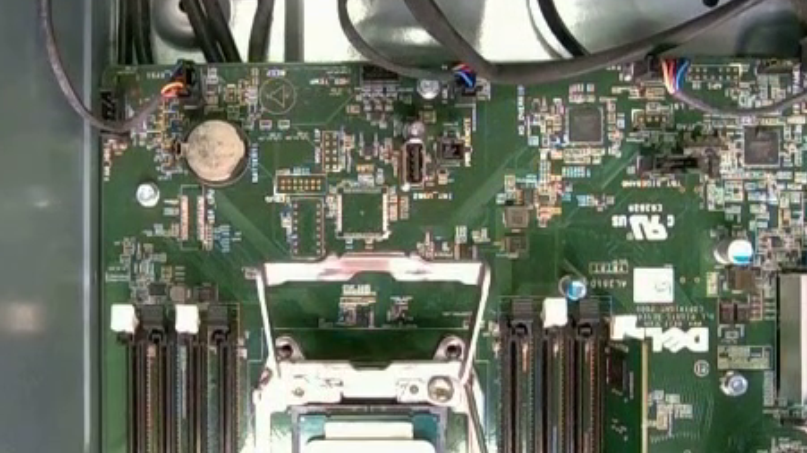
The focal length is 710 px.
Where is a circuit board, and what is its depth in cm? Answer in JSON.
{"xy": [628, 407], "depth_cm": 21.0}
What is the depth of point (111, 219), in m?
0.24
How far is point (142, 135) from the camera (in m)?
0.24
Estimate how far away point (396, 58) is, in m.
0.25
